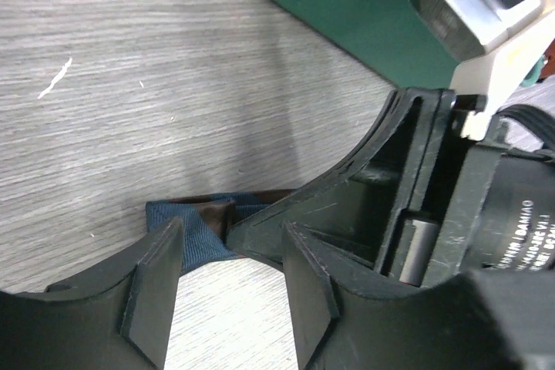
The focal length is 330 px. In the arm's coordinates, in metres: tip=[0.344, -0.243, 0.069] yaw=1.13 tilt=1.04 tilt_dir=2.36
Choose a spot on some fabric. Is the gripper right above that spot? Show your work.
Fabric: pixel (210, 212)
Going straight down, the gripper lands at: (201, 224)
Offset right in the picture ≈ 0.006 m
Offset up in the picture ≈ 0.006 m
Picture right, in the arm's axes = (cos(yaw), sin(yaw)) = (cos(1.13), sin(1.13)) = (0.427, 0.904)
Picture up, in the arm's axes = (-sin(yaw), cos(yaw)) = (-0.904, 0.427)
Move = offset right * picture right + offset up * picture up = 0.006 * (0.427, 0.904) + 0.006 * (-0.904, 0.427) = (-0.003, 0.008) m
New position = tip + move = (0.344, -0.243) + (-0.003, 0.008) = (0.341, -0.235) m
Distance to move = sqrt((-0.003)^2 + 0.008^2) = 0.009 m
Lined up (within 0.02 m)? 0.009 < 0.02, so yes
